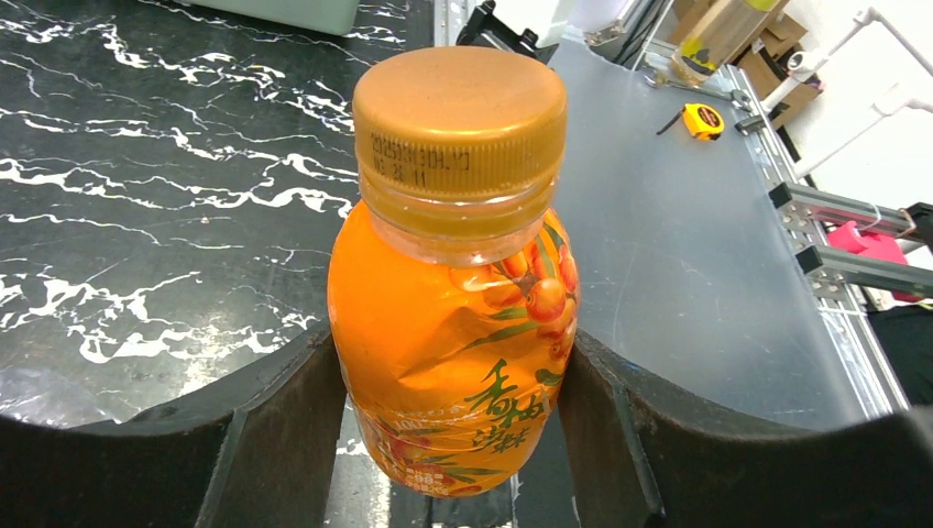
Question: If I crop a thin strip at a time from the left side, which of the labelled bottle near (694, 65) or the orange bottle near (454, 285) stays in the picture longer?
Answer: the labelled bottle

Question: Would a gripper entering from the right border of the photo reach the labelled bottle near (694, 65) sooner than one entering from the left border?
Answer: yes

Question: If the gripper traveled in a straight line from the camera to each object, which trip would be shorter, the orange bottle near (454, 285) or the labelled bottle near (694, 65)?
Answer: the orange bottle

